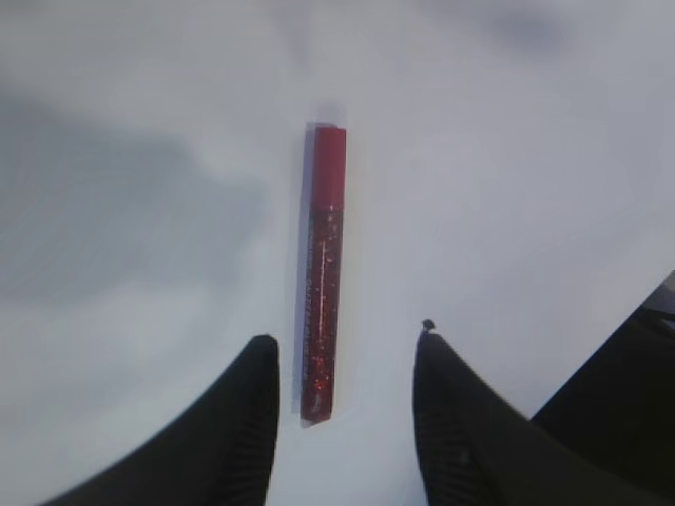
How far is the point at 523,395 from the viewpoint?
10.14 inches

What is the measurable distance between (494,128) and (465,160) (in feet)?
0.059

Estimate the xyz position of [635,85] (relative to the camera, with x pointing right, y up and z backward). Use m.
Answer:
(0.129, 0.065, -0.227)

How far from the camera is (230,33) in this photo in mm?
190

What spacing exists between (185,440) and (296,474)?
0.184 m

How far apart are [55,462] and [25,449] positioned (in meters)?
0.013

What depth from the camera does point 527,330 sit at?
9.78 inches

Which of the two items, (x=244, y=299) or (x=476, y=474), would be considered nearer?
(x=476, y=474)

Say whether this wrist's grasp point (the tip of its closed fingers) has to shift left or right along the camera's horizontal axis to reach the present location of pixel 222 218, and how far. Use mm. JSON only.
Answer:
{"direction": "left", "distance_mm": 48}

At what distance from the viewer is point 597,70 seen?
0.222 metres

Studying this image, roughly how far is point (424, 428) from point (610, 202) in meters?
0.177

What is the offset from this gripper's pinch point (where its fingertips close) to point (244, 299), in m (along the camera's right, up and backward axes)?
(-0.041, 0.005, -0.096)

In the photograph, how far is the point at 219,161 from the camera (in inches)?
7.88

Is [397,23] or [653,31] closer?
[397,23]

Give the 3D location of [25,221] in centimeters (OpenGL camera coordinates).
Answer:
(-11.4, 0.5, -19.1)

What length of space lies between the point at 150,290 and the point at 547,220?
17.4cm

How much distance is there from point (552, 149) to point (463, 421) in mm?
175

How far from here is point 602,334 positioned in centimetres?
25.8

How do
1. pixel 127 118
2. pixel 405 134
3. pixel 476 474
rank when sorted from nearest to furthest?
1. pixel 476 474
2. pixel 127 118
3. pixel 405 134

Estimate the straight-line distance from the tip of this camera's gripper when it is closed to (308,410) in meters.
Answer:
0.114

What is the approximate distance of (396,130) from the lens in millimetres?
211

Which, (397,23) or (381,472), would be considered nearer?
(397,23)

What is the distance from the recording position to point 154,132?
192 millimetres

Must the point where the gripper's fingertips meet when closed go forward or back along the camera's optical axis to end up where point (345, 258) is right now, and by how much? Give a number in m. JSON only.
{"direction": "forward", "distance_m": 0.100}

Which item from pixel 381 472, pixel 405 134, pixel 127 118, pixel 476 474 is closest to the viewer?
pixel 476 474

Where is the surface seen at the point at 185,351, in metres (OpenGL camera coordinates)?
(-0.064, -0.048, -0.216)

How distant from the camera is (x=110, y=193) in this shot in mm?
194
